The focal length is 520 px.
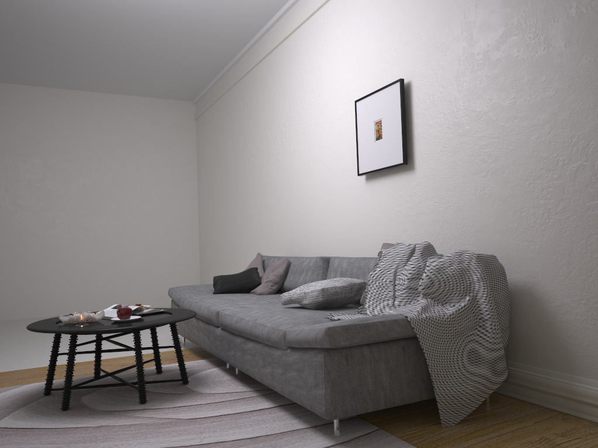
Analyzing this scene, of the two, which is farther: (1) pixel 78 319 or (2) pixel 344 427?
(1) pixel 78 319

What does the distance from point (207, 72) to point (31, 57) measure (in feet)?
6.80

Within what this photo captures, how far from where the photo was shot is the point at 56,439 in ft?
7.55

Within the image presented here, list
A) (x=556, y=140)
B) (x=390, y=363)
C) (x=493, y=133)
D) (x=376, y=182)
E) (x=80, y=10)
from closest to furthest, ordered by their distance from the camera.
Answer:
(x=390, y=363) < (x=556, y=140) < (x=493, y=133) < (x=376, y=182) < (x=80, y=10)

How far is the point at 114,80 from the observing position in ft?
23.3

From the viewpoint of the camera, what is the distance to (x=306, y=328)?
7.70 feet

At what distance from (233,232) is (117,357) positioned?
279 cm

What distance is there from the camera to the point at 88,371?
12.0 feet

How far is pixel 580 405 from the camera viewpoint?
2356 millimetres

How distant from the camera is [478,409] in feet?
8.32

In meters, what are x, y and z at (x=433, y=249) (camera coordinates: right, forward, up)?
(0.60, 2.74, -0.13)

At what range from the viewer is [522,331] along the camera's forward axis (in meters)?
2.66

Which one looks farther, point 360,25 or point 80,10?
point 80,10

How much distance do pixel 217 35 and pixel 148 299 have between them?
409 centimetres

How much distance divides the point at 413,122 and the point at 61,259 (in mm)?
5845

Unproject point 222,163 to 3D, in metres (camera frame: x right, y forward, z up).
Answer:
(-1.32, 7.06, 0.83)

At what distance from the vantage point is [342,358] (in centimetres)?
218

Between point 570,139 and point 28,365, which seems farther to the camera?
point 28,365

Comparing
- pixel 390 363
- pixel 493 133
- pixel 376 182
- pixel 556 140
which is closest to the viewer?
pixel 390 363

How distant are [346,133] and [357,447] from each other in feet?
8.73

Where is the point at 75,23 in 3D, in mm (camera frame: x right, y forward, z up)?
(-2507, 5312, 2066)

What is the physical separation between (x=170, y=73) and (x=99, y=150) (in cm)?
167

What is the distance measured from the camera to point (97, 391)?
3.07 metres
